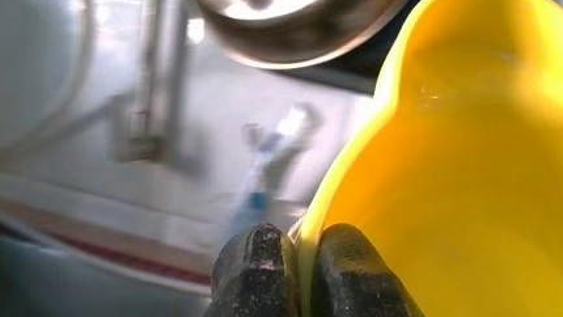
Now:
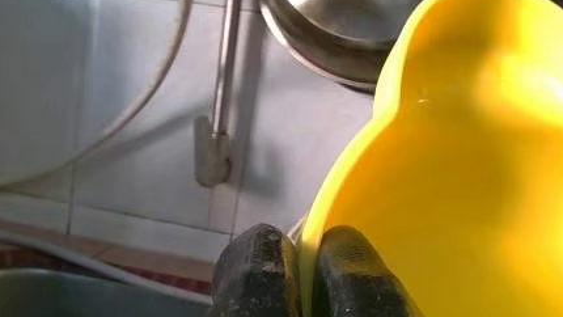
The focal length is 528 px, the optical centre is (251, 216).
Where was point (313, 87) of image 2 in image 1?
[233, 69]
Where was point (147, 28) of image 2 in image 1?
[91, 16]
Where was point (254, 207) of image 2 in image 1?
[183, 185]
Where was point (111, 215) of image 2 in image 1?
[62, 190]
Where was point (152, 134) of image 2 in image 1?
[95, 115]
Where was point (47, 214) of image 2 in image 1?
[10, 187]
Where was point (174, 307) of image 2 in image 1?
[87, 273]
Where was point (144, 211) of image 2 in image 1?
[89, 187]
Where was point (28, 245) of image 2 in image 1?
out of view
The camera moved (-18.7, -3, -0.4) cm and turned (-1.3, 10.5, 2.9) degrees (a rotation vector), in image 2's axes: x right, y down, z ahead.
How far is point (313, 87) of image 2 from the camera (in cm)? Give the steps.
Same point in image 1: (233, 69)
Lens distortion: small
Corrected for the turn = (233, 69) rotated by (1.3, -10.5, -2.9) degrees = (126, 56)
Parallax in x = 126 - 313 = -187 px
Pixels from centre = 126 - 251 = -125 px
Depth = (focal length × move right - pixels from centre × move ahead) / parallax = (528 × (-18.7) - (-125) × (-0.4)) / (-187) = (-9873.6 - 50) / (-187) = -9923.6 / (-187) = 53.1 cm
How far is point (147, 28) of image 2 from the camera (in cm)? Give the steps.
Same point in image 1: (91, 16)
Lens distortion: small
Corrected for the turn = (91, 16) rotated by (1.3, -10.5, -2.9) degrees = (-36, -3)
Parallax in x = -36 - 147 = -183 px
Pixels from centre = -36 - 251 = -287 px
Depth = (focal length × move right - pixels from centre × move ahead) / parallax = (528 × (-18.7) - (-287) × (-0.4)) / (-183) = (-9873.6 - 114.8) / (-183) = -9988.4 / (-183) = 54.6 cm
